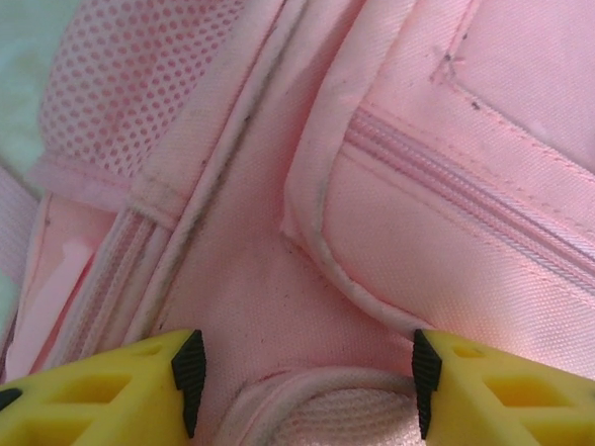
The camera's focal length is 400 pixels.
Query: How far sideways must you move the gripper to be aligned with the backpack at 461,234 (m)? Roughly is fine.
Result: 0.04 m to the right
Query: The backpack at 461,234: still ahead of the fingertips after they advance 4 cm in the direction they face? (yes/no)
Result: no
